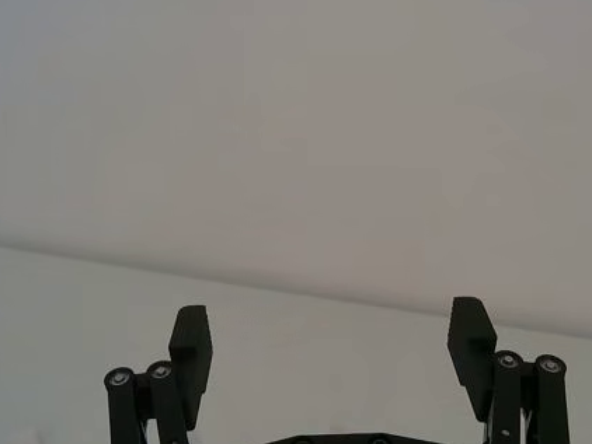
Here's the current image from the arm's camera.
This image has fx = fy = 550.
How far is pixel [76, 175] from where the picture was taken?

roughly 437 millimeters

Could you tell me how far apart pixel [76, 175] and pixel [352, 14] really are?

roughly 244 millimeters

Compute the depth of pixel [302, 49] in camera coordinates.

roughly 355 millimeters

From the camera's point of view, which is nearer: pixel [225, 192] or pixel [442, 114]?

pixel [442, 114]

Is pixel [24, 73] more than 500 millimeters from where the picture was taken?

no

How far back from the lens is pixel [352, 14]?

roughly 338 millimeters

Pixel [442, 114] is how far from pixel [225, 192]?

roughly 165 millimeters

